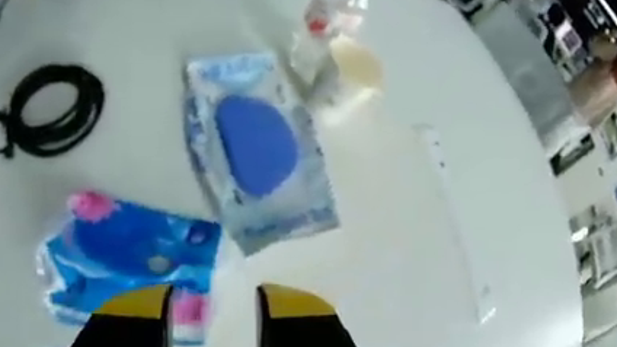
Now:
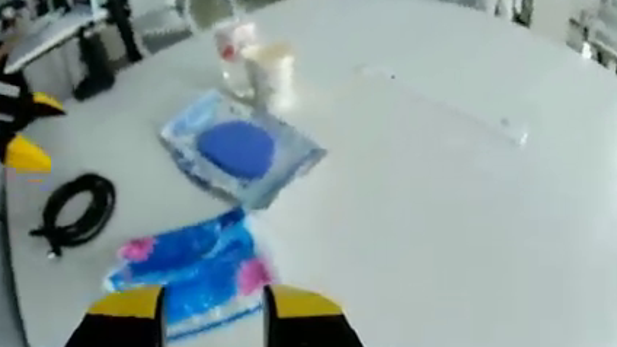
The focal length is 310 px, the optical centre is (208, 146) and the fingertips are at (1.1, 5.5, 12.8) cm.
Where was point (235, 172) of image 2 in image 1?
[236, 172]
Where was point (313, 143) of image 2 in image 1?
[331, 199]
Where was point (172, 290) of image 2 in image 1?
[105, 285]
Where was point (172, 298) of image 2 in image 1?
[102, 288]
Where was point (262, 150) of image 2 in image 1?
[279, 163]
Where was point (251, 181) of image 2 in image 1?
[246, 197]
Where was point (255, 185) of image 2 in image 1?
[248, 206]
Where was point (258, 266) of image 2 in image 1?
[199, 305]
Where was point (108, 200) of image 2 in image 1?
[90, 115]
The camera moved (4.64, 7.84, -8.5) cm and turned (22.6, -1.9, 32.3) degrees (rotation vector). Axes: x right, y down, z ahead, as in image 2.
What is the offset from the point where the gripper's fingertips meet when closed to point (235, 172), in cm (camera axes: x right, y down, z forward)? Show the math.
Same point in image 1: (236, 172)
Lens distortion: small
With the camera's turn undone = (236, 172) rotated by (-22.6, 1.9, -32.3) degrees = (297, 274)
Shift in y = 274 − 172 = 102 px
Pixels from centre = 274 − 146 = 128 px
Depth = (focal length × move down − pixels from centre × move ahead) ÷ shift = (310 × 7.84 − 128 × (-8.5)) ÷ 102 = (2430.4 − (-1088)) ÷ 102 = 3518.4 ÷ 102 = 34.5 cm
Right of the camera = (x − centre x) × depth ÷ focal length = (235 − 208) × 34.5 ÷ 310 = 3.0 cm
Down from the camera = (y − centre y) × depth ÷ focal length = (172 − 146) × 34.5 ÷ 310 = 2.9 cm
Offset = (right, down, depth) − fingertips = (3.0, 2.9, 34.5) − (1.1, 5.5, 12.8) = (1.9, -2.6, 21.7) cm
Is that point where the fingertips would close? no
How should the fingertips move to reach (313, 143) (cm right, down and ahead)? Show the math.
Same point in image 1: (331, 199)
Lens distortion: small
With the camera's turn undone = (331, 199) rotated by (-22.6, 1.9, -32.3) degrees = (403, 243)
Shift in y = 243 − 143 = 100 px
Pixels from centre = 243 − 146 = 97 px
Depth = (focal length × move down − pixels from centre × move ahead) ÷ shift = (310 × 7.84 − 97 × (-8.5)) ÷ 100 = (2430.4 − (-824.5)) ÷ 100 = 3254.9 ÷ 100 = 32.5 cm
Right of the camera ≈ 11.5 cm
Down from the camera ≈ -0.3 cm
Offset = (right, down, depth) − fingertips = (11.5, -0.3, 32.5) − (1.1, 5.5, 12.8) = (10.4, -5.8, 19.7) cm
Is that point where the fingertips would close? no
